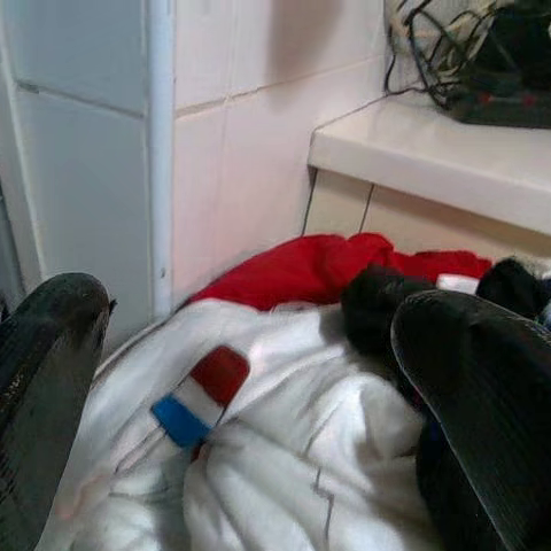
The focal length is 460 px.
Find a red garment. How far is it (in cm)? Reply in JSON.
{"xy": [308, 269], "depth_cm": 32.3}
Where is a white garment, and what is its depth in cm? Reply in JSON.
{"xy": [305, 464], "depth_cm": 17.6}
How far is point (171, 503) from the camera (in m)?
0.241
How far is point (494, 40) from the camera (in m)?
0.631
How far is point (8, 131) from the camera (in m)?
0.334
